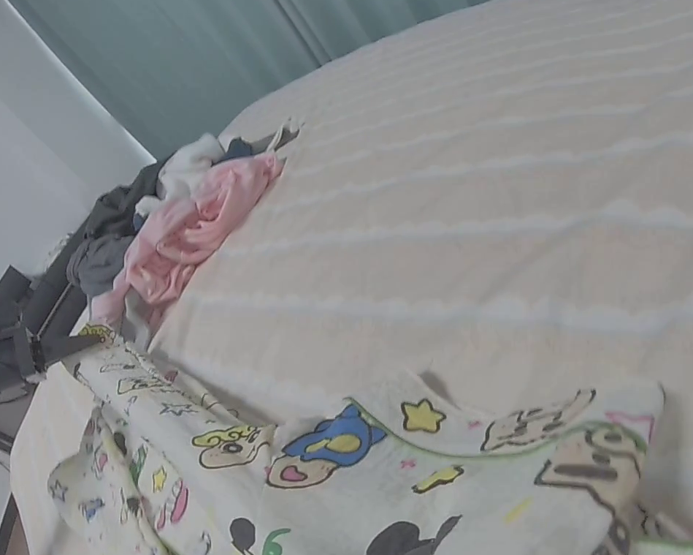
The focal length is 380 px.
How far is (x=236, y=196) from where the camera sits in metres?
0.570

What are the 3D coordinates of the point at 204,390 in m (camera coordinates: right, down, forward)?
(-0.132, 0.098, 0.333)

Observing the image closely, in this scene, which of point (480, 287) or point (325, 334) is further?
point (325, 334)

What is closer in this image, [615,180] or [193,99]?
[615,180]

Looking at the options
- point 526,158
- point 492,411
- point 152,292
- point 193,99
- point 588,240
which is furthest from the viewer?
point 193,99

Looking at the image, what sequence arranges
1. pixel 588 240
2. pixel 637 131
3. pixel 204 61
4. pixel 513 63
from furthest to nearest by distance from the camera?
1. pixel 204 61
2. pixel 513 63
3. pixel 637 131
4. pixel 588 240

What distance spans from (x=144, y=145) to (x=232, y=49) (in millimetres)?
1187

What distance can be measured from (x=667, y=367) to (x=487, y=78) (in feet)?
1.477

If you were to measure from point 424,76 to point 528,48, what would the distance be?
0.179 metres

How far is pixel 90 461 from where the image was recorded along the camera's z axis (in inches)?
15.23

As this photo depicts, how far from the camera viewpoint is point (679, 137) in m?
0.199

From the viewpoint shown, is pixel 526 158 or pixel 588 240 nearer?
pixel 588 240

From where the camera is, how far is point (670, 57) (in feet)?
0.894

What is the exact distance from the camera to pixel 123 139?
7.836 ft

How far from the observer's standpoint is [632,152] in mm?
221

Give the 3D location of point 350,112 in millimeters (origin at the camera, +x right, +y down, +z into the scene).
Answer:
(1, -293, 668)

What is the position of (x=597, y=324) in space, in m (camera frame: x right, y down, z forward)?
(0.125, 0.020, 0.162)

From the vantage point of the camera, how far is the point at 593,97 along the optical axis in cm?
30.0

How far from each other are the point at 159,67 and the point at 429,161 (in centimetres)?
207.5

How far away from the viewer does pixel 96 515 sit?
1.050 feet

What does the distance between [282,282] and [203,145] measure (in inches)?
17.45

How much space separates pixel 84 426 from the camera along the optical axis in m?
0.388

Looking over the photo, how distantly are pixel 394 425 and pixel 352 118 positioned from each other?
56.8 centimetres
